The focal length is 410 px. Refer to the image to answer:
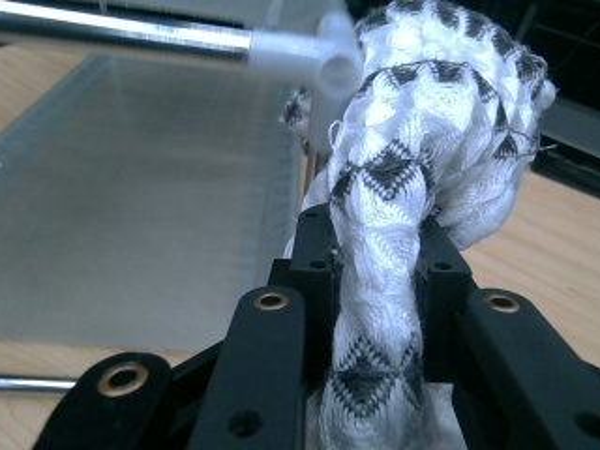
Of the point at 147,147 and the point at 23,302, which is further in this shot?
the point at 147,147

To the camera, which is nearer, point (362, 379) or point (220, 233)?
point (362, 379)

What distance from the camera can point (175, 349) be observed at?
0.811 ft

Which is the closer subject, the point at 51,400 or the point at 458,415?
the point at 458,415

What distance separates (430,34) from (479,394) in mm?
88

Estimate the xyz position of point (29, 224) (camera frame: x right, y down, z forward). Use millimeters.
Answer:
(-197, -1, 310)

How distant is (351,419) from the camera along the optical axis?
0.071m

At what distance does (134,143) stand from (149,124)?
0.038m

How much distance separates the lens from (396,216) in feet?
0.267

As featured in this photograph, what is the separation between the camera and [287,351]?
2.40 inches

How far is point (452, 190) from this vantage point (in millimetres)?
102

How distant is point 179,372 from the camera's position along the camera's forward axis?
0.069 meters

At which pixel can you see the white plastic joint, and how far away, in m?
(330, 57), 0.095 m

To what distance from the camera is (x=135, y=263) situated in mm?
293

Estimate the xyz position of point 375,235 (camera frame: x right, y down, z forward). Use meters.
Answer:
(0.015, 0.002, 0.080)

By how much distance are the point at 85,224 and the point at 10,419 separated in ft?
0.472

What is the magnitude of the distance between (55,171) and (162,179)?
0.086 m

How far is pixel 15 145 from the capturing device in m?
0.379
